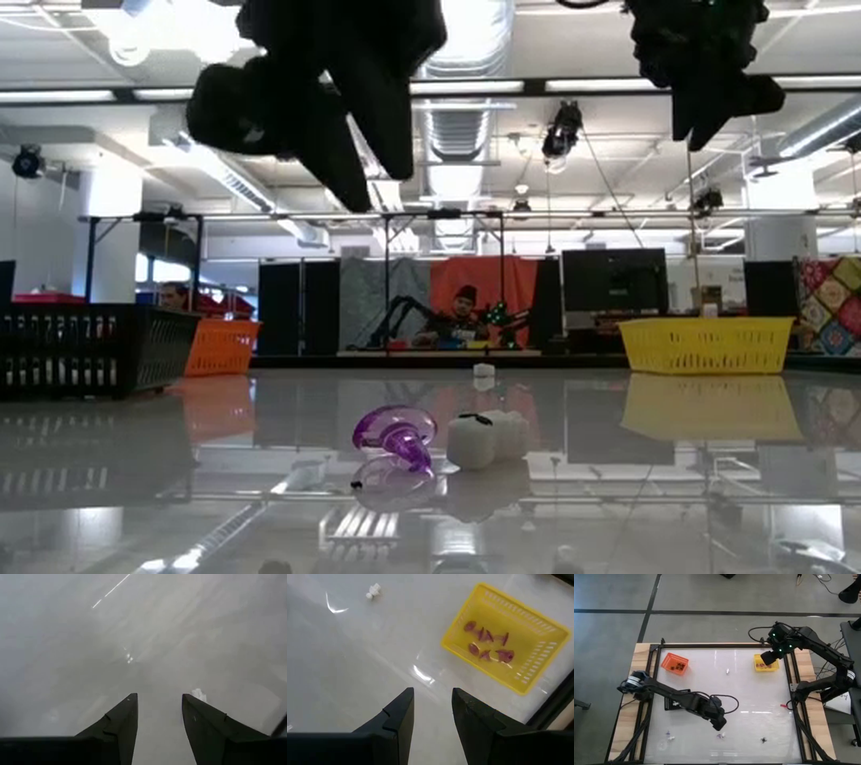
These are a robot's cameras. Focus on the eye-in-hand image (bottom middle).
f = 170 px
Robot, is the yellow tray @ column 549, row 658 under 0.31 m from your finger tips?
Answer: Yep.
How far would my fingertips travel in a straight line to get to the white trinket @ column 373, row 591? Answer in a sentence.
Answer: Measured from the fingertips, the white trinket @ column 373, row 591 is 0.303 m away.
